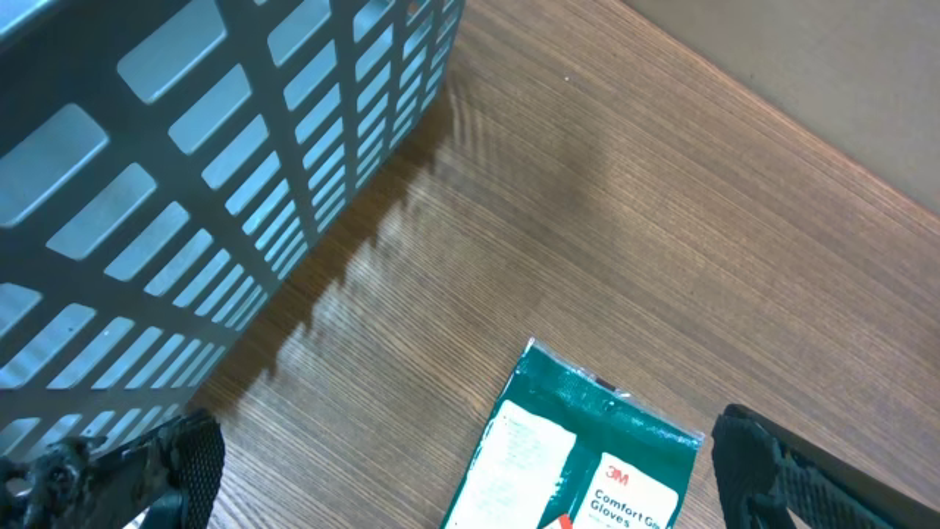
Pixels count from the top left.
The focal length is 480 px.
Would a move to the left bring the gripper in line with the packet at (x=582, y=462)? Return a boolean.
false

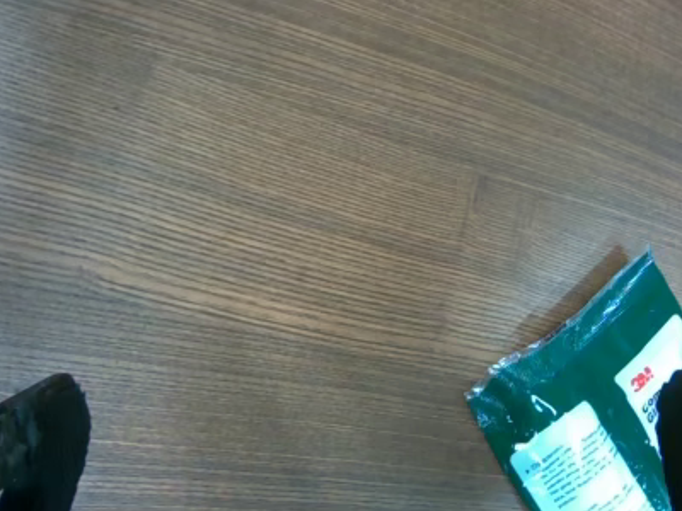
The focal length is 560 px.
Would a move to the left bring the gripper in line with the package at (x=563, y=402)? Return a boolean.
false

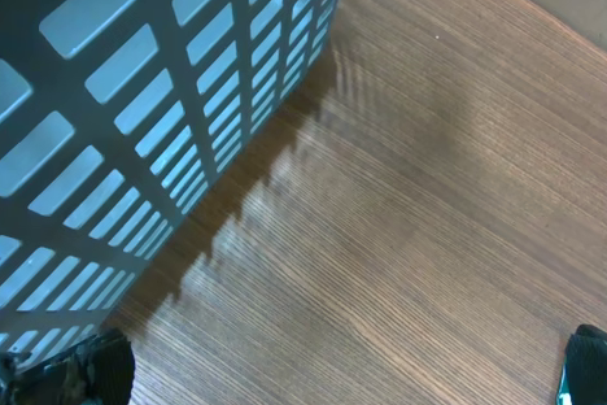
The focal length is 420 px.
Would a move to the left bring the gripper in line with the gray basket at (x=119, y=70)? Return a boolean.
true

